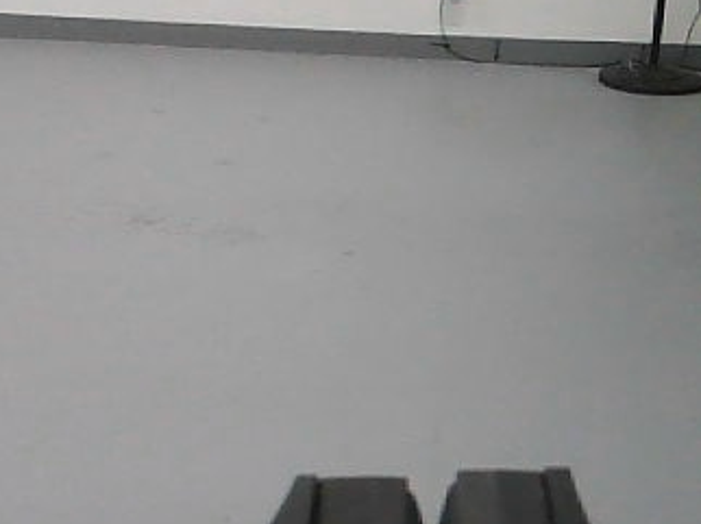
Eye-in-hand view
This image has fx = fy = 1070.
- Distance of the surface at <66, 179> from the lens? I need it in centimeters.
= 282.8
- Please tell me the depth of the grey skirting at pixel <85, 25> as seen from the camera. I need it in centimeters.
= 421.4
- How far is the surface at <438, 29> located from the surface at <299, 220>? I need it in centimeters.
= 173.8
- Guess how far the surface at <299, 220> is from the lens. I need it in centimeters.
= 257.1
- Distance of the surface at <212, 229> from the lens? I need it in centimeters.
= 252.0
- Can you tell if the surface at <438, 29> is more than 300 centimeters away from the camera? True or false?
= True
